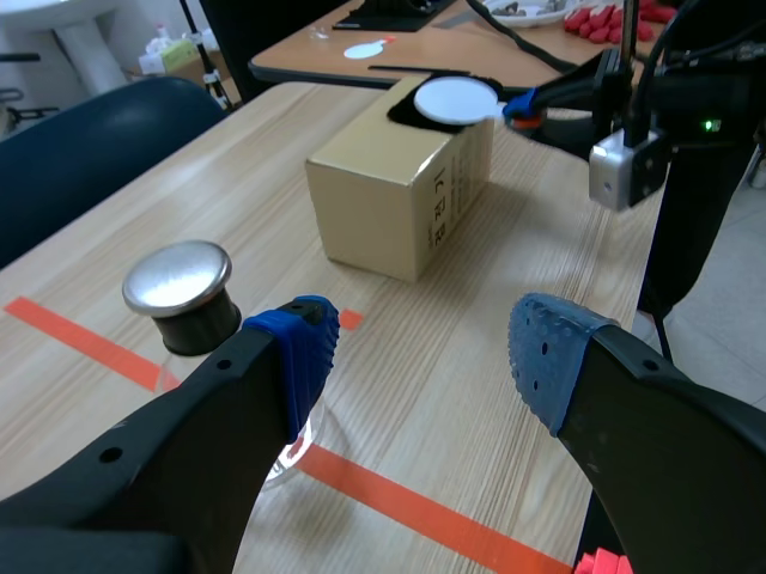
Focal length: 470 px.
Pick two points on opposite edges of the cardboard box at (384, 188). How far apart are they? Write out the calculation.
Real size ≈ 14.5 cm
Endpoints: (333, 261), (426, 130)
Apparent size = √((426 - 333)² + (261 - 130)²) = 161 px
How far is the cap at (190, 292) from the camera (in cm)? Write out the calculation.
Real size ≈ 4.8 cm
Endpoints: (155, 326), (229, 257)
Apparent size = √((229 - 155)² + (326 - 257)²) = 101 px
Distance = focal length × real size / apparent size = 470 × 4.8 / 101 = 22.3 cm
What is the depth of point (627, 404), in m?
0.09
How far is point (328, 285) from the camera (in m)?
0.42
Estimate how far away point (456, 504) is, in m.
0.28
